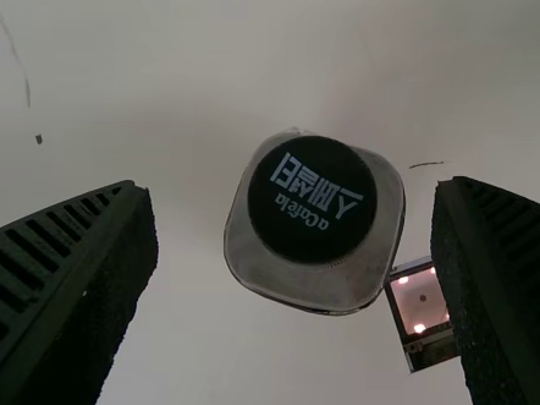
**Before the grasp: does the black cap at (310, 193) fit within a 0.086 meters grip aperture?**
yes

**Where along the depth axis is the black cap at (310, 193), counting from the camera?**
Estimated at 14.1 centimeters.

